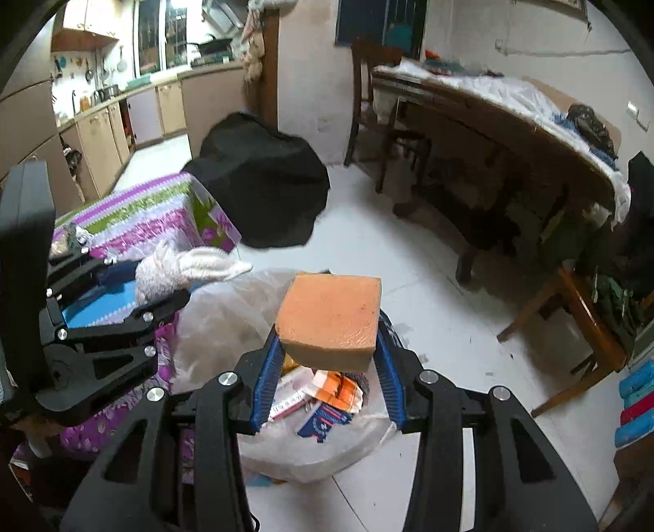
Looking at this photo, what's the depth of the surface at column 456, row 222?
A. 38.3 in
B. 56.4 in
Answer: A.
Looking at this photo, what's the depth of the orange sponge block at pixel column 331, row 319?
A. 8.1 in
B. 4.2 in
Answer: B.
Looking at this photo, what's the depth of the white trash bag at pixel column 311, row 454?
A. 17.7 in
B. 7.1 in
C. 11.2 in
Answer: B.
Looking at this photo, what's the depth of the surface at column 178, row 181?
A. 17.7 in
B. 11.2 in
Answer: A.
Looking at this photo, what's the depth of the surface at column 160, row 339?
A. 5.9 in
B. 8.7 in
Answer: B.
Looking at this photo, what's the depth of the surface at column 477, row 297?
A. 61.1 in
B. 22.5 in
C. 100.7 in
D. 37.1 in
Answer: D.
